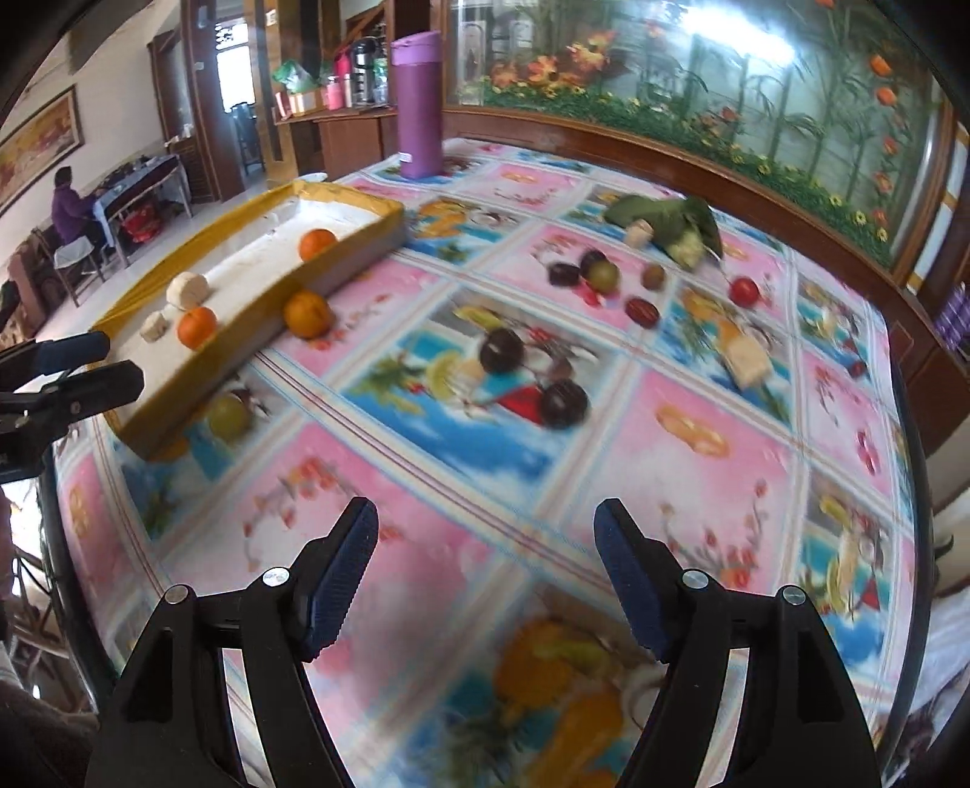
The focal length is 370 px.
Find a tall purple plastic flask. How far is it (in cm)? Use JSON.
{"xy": [425, 121], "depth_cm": 38.1}
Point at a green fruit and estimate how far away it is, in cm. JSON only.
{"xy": [227, 417], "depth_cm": 17.6}
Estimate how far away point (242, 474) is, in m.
0.174
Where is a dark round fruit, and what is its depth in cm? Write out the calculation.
Pixel: (503, 351)
Endpoints: (501, 328), (501, 373)
Size in the image = 373 - 328 = 45 px
Physical size ≈ 2.6 cm
Distance from the camera = focal length · physical size / size in the image = 370 · 2.6 / 45 = 21.4 cm
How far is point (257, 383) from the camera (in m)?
0.214
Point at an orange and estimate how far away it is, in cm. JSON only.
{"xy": [308, 316], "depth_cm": 22.4}
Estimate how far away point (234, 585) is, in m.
0.135
